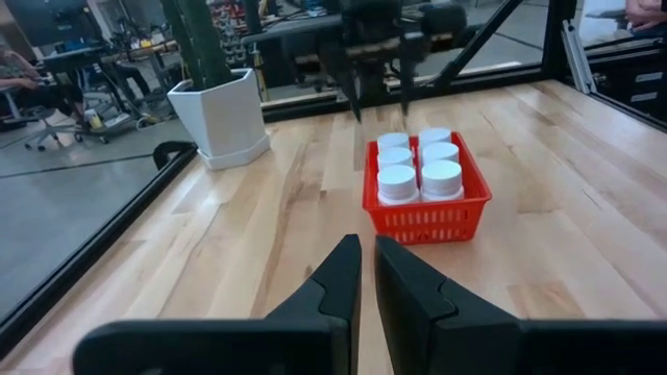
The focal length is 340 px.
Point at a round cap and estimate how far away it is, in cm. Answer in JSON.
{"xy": [441, 173], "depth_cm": 27.9}
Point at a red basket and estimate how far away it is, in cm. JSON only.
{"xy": [439, 222], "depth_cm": 27.9}
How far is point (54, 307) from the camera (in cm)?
32.1
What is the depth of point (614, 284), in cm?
22.5
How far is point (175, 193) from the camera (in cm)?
46.7
